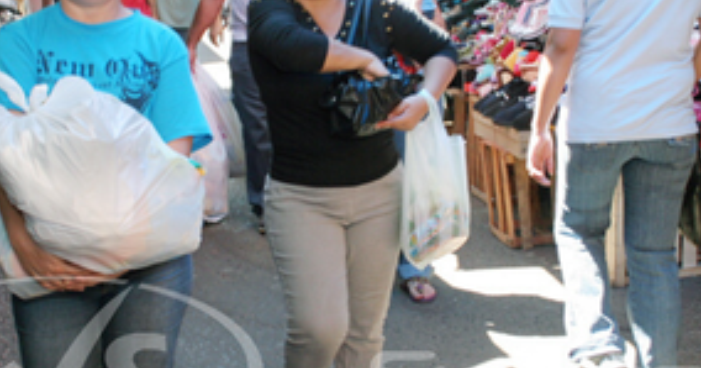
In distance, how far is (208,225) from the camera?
21.7 ft

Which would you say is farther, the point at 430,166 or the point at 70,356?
the point at 430,166

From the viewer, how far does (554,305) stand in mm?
5080

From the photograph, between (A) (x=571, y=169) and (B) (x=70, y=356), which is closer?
(B) (x=70, y=356)

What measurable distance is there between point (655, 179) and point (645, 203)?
0.09m

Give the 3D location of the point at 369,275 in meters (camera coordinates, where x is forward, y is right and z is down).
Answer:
(3.21, 0.06, 0.28)

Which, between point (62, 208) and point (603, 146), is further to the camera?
point (603, 146)

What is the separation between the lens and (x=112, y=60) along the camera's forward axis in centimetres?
256

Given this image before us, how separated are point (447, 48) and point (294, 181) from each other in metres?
0.65

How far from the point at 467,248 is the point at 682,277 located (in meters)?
1.29

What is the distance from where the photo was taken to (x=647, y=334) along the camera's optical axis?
12.1 feet

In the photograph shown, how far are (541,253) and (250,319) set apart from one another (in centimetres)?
187

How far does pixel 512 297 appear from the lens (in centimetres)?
521

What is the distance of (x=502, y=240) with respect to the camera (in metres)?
6.17

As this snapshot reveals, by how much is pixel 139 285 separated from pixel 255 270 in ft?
10.5

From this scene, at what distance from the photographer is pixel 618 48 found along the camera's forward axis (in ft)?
11.7

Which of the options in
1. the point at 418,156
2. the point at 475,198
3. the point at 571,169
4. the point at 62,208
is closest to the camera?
the point at 62,208

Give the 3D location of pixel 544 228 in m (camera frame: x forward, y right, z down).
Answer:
(6.31, 1.20, 0.27)

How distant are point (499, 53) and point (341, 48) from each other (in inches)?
153

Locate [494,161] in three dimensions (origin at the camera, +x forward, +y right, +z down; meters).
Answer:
(6.21, 0.88, -0.14)

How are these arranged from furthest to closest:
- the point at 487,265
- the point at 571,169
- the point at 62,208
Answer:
1. the point at 487,265
2. the point at 571,169
3. the point at 62,208

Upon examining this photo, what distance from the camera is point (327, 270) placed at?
311 centimetres

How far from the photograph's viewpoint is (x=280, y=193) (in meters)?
3.14
